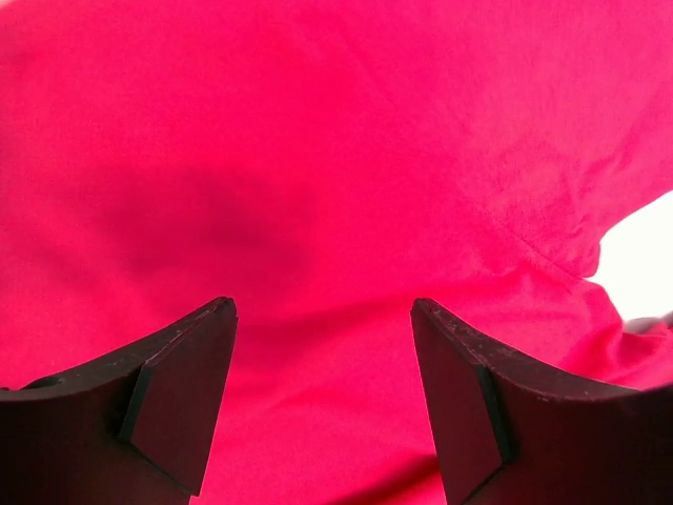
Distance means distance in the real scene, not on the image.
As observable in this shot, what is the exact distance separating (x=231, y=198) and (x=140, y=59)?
5.8cm

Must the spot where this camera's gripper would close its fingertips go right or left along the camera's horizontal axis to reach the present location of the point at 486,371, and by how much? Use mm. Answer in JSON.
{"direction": "right", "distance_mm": 39}

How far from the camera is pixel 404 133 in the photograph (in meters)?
0.180

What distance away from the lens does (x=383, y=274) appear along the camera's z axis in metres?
0.197

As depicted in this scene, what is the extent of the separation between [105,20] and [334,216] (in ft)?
0.356

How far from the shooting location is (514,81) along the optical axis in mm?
187

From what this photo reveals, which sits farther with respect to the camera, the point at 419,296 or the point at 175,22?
the point at 419,296

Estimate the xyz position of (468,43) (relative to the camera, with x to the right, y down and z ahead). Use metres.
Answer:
(0.056, -0.093, 0.176)

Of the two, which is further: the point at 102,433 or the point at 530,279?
the point at 530,279

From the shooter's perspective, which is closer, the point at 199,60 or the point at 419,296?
the point at 199,60

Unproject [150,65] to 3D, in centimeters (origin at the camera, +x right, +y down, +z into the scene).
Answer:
(-6.8, -6.9, 14.6)

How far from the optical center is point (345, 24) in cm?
16.0

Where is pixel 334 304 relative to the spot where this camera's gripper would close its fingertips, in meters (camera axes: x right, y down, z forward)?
(0.004, 0.005, 0.045)

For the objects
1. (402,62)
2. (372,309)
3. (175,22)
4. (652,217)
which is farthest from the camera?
(652,217)

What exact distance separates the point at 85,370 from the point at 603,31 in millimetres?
244

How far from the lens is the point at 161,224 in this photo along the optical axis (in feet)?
0.536

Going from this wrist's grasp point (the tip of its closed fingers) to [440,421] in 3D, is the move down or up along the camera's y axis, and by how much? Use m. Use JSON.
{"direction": "down", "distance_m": 0.034}

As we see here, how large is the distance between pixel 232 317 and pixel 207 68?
9.4 centimetres

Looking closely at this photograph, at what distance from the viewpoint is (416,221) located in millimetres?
195

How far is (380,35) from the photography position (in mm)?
165

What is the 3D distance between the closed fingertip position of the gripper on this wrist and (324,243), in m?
0.042

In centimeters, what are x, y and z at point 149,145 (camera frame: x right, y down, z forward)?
(-7.1, -4.2, 15.4)

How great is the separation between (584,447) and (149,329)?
0.165 metres

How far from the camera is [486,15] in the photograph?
17.4cm

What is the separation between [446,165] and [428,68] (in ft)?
0.140

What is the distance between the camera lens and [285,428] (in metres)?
0.206

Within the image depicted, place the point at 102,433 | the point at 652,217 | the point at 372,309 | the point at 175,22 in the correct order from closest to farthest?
the point at 102,433, the point at 175,22, the point at 372,309, the point at 652,217
